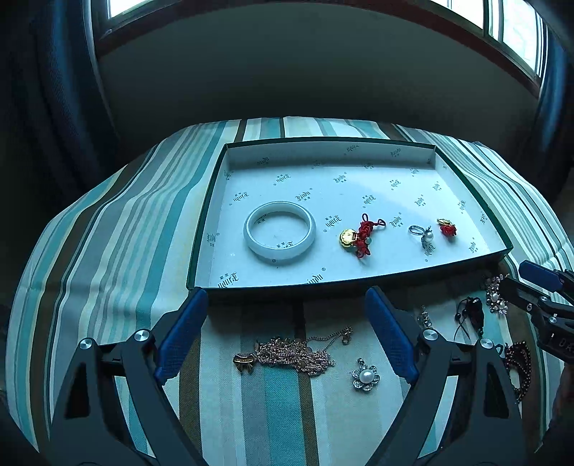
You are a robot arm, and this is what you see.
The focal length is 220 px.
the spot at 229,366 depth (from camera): 137 mm
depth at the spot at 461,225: 218 mm
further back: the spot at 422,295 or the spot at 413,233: the spot at 413,233
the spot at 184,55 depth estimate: 459 mm
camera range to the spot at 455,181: 251 mm
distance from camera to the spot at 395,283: 157 mm
